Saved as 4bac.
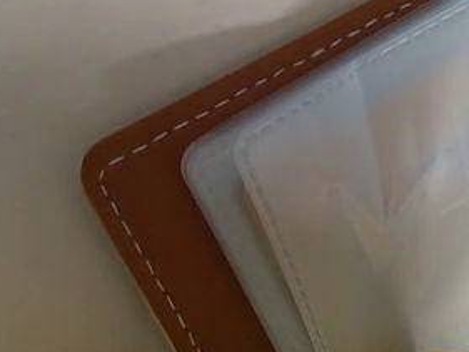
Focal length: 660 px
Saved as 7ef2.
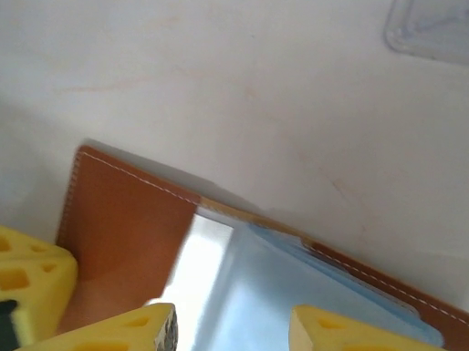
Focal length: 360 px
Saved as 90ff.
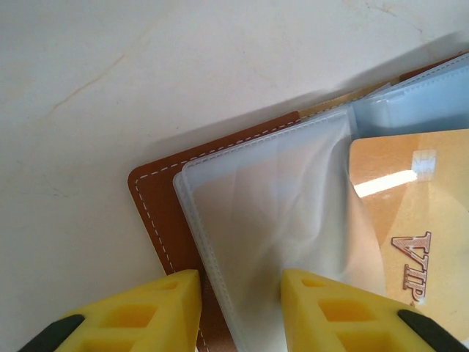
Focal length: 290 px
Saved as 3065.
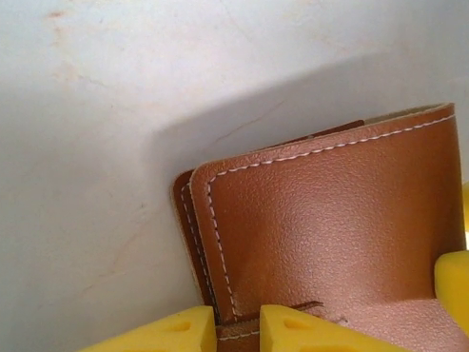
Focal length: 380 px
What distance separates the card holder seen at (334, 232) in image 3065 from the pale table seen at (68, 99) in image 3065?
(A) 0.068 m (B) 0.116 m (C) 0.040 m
A
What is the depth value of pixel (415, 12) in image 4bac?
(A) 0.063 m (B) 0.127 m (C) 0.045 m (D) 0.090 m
D
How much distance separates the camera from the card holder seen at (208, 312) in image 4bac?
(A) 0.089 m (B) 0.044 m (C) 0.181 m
A
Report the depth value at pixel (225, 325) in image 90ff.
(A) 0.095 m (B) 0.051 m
A
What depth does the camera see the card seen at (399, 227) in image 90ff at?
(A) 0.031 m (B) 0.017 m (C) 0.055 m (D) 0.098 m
D
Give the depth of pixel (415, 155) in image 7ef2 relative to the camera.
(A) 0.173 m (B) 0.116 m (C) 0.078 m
B
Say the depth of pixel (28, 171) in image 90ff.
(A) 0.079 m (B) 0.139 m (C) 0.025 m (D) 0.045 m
A
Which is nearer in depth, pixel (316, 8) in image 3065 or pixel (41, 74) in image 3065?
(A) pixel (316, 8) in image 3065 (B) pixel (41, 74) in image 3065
B
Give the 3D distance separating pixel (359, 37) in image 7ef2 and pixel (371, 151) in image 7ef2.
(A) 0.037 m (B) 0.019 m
A
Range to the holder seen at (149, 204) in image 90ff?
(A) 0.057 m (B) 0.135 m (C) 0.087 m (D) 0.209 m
C
